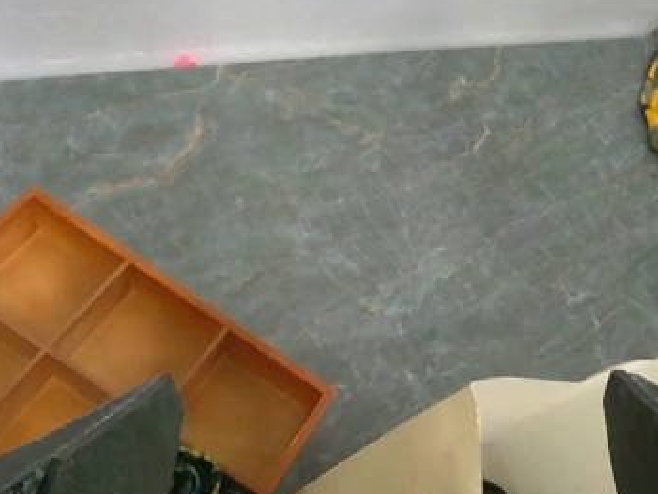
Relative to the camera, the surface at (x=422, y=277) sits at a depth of 0.646 meters.
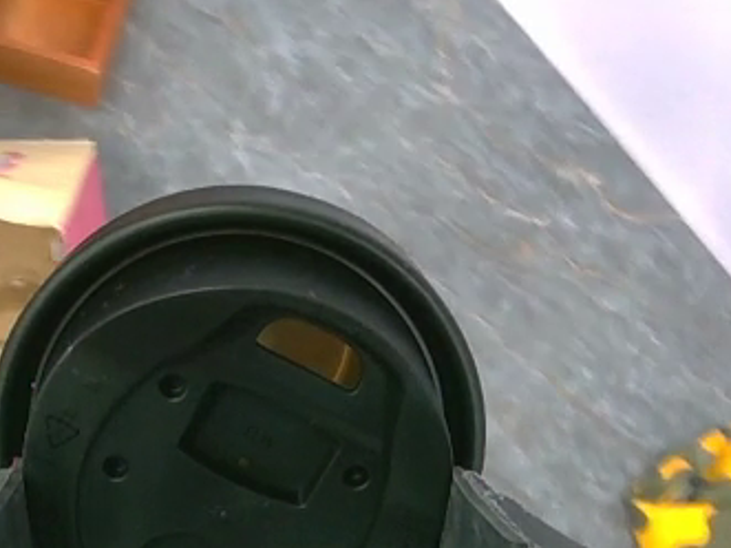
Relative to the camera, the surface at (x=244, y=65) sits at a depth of 0.660 meters.
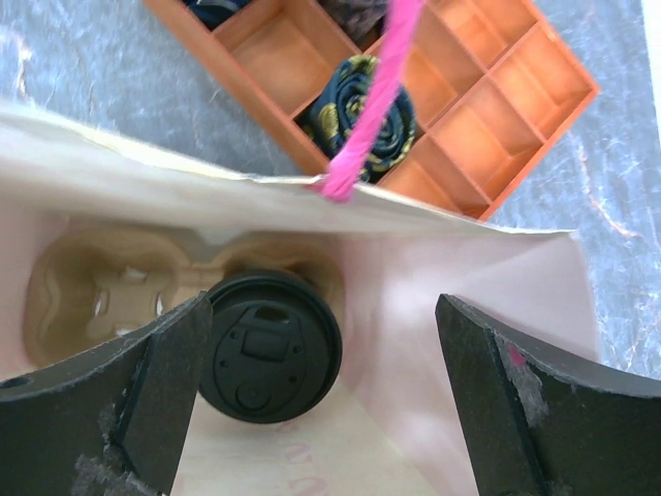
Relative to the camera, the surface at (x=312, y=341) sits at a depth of 0.224 meters.
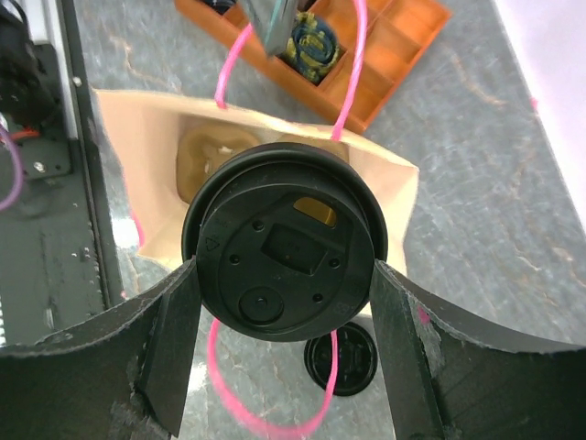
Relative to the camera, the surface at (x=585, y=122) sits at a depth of 0.555 meters.
